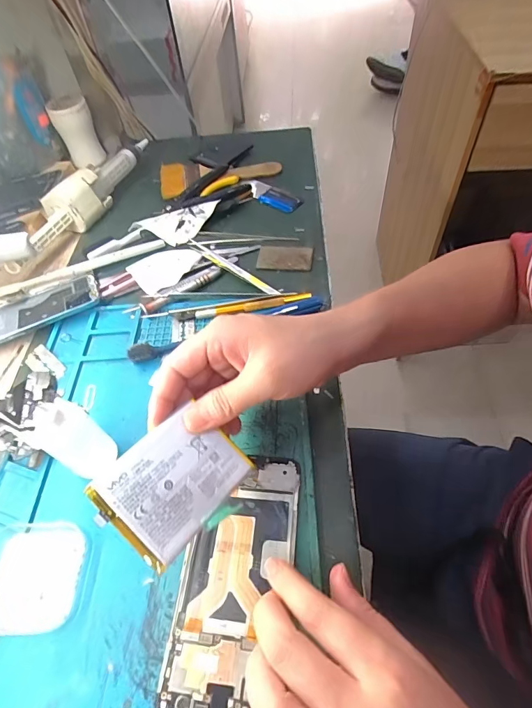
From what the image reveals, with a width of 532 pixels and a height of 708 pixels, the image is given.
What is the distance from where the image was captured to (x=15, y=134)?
53.4cm

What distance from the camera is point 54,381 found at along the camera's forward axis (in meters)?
0.357

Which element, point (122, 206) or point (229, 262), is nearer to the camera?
point (229, 262)

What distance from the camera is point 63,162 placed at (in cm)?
57.9

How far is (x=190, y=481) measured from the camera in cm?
24.2

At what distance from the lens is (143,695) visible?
0.739 feet

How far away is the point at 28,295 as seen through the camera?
1.419ft

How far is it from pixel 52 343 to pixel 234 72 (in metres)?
2.232

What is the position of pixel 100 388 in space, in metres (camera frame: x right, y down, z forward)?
(-0.150, 0.031, 0.354)

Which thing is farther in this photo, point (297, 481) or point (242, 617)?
point (297, 481)

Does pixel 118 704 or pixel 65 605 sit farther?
pixel 65 605

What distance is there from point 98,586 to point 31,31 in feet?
2.162

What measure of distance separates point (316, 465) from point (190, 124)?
116.9 centimetres

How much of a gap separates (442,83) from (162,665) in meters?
1.038

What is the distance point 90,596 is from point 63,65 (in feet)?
2.120

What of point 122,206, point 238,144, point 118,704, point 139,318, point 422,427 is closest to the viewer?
point 118,704

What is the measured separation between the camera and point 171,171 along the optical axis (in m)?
0.544

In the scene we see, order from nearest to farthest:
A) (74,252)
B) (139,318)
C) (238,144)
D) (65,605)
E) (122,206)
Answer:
1. (65,605)
2. (139,318)
3. (74,252)
4. (122,206)
5. (238,144)

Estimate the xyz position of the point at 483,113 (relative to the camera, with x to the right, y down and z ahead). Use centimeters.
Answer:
(36.1, -39.8, 65.2)

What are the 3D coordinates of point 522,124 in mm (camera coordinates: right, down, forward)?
(440, -393, 674)

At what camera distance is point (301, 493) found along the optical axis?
0.924 ft

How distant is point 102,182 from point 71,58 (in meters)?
0.182

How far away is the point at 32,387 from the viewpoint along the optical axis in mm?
342
